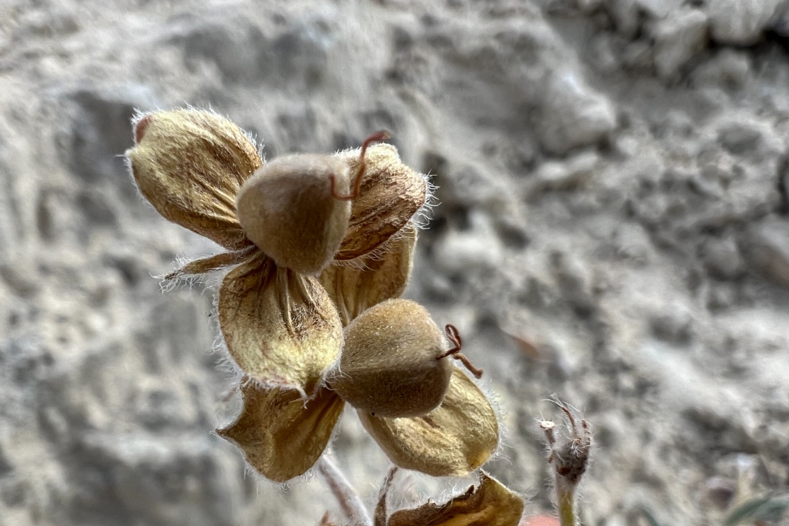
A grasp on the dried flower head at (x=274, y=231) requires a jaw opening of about 0.8 inches.
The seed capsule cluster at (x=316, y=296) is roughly 0.7 inches across.
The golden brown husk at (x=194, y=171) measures 0.3 inches across.
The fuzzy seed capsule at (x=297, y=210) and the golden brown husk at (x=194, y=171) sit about 0.4 inches from each other.
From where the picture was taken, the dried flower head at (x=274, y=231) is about 2.3 inches away.
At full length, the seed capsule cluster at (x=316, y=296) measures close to 1.2 inches.
